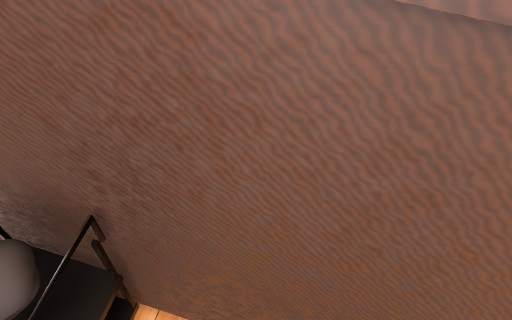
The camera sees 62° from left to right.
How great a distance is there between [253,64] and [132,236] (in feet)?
3.520

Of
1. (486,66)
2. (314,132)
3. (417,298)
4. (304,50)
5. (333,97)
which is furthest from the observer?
(417,298)

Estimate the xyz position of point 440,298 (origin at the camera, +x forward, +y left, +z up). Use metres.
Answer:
(1.262, -0.547, -0.410)

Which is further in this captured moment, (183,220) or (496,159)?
(183,220)

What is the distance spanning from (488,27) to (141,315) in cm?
231.2

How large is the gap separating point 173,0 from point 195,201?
0.658 m

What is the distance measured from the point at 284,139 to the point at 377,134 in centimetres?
19.1

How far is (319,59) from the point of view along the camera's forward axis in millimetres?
698

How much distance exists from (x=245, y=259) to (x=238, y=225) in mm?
242

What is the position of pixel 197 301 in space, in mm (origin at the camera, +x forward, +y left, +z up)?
(2048, 281, -680)

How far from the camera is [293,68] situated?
729mm

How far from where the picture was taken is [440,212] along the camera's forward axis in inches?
36.60

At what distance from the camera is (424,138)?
2.524 feet

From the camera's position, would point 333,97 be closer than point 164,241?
Yes

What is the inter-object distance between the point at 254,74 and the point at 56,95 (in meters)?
0.524

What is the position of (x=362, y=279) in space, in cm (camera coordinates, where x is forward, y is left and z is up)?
(131.5, -32.9, -36.9)

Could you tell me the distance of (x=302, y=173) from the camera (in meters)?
0.964

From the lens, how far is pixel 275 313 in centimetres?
184.1

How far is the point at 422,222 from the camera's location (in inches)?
38.57

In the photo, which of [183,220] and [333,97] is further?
[183,220]

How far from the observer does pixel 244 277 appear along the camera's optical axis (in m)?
1.602

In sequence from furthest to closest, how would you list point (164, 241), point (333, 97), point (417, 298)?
point (164, 241)
point (417, 298)
point (333, 97)

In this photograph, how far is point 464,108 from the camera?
69.1cm
